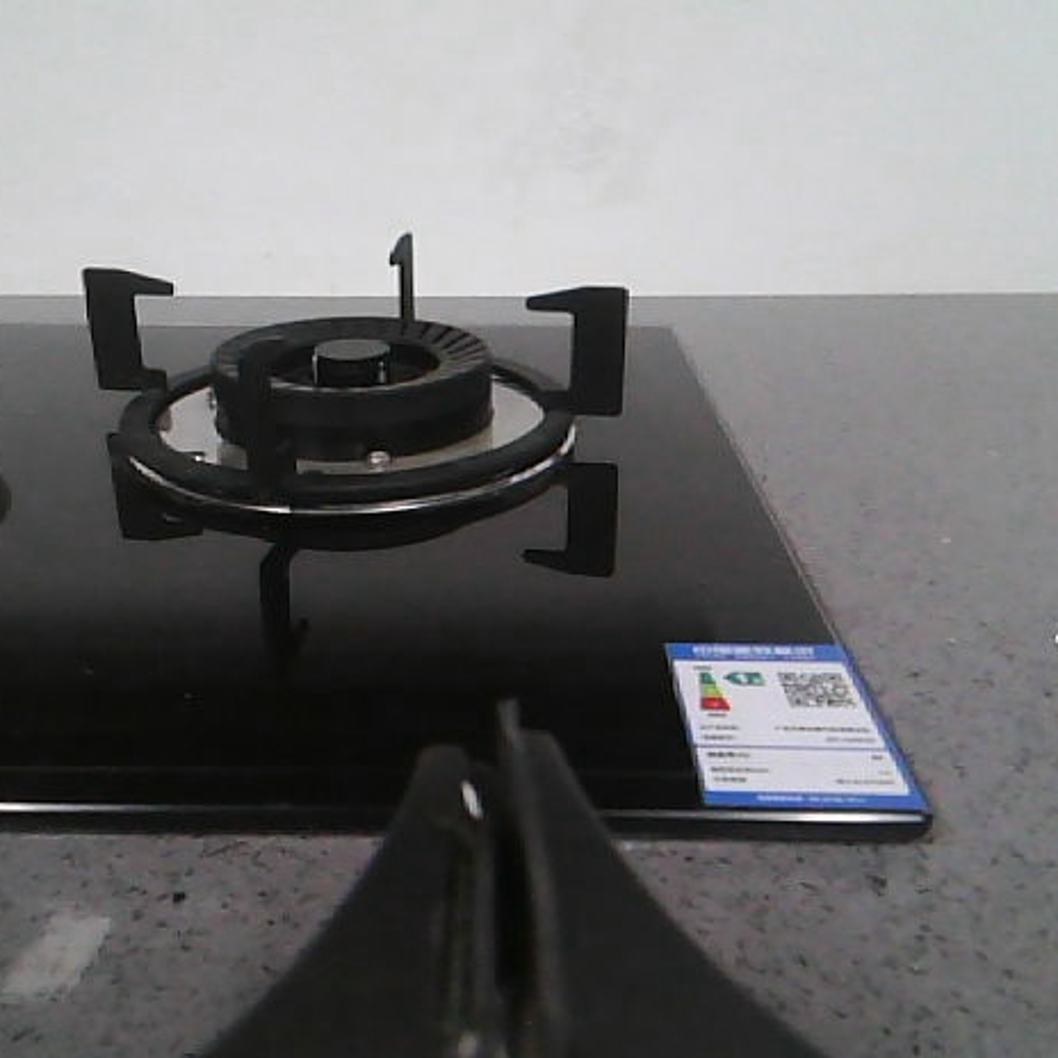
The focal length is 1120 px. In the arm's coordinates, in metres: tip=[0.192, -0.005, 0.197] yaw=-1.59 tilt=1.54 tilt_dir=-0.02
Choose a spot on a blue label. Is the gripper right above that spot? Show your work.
Blue label: pixel (790, 723)
Where the gripper would land: below the image
Gap right in the image ≈ 0.069 m
Gap up in the image ≈ 0.131 m
Image right, in the arm's axes = (cos(yaw), sin(yaw)) = (cos(-1.59), sin(-1.59)) = (-0.019, -1.000)
Image up, in the arm's axes = (-sin(yaw), cos(yaw)) = (1.000, -0.019)
Move = gap right × image right + gap up × image up = 0.069 × (-0.019, -1.000) + 0.131 × (1.000, -0.019) = (0.130, -0.071) m
Goal = tip + move = (0.192, -0.005) + (0.130, -0.071) = (0.322, -0.076) m
Distance to move = √(0.130² + (-0.071)²) = 0.148 m
Lined up (within 0.02 m)? 0.148 ≥ 0.02, so no
